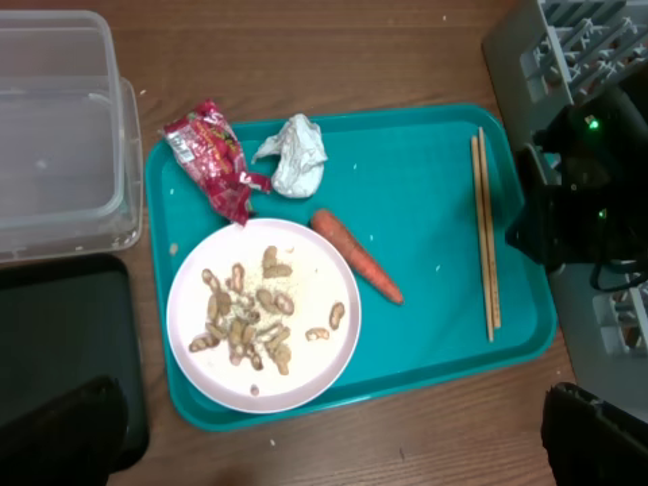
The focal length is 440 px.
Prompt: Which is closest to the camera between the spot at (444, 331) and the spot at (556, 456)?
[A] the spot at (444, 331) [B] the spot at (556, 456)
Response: B

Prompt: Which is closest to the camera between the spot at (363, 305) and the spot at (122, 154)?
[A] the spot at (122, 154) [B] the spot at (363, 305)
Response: A

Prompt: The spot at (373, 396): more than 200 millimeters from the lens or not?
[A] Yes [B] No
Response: A

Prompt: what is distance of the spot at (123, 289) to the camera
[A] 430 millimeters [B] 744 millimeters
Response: A

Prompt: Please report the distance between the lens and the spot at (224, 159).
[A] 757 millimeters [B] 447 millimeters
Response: B

